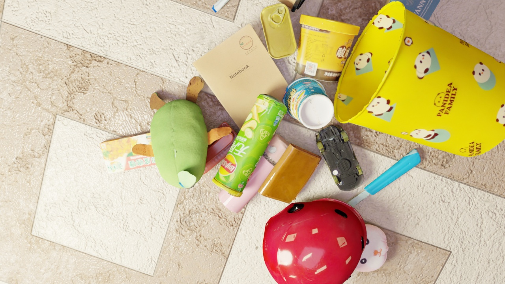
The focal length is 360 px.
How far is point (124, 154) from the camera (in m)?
0.84
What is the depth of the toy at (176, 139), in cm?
77.5
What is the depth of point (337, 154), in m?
0.80
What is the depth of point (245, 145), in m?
0.73
